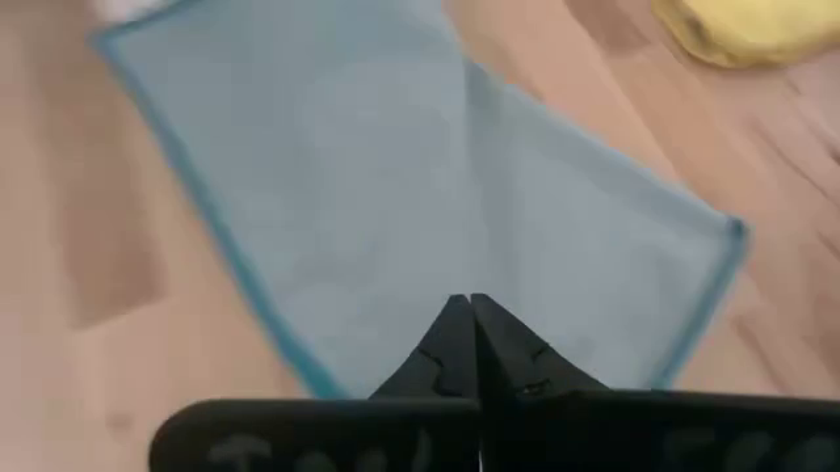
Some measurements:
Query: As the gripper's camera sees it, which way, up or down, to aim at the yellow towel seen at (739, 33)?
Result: I'd say up.
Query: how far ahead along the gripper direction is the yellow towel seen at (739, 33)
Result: 16.8 centimetres in the pointing direction.
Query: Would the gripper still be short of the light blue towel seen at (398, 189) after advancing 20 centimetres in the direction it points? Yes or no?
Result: No
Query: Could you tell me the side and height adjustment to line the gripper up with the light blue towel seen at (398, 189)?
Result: 2.3 centimetres left and 0.2 centimetres up.
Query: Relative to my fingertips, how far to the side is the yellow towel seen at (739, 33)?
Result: 16.9 centimetres right or so.
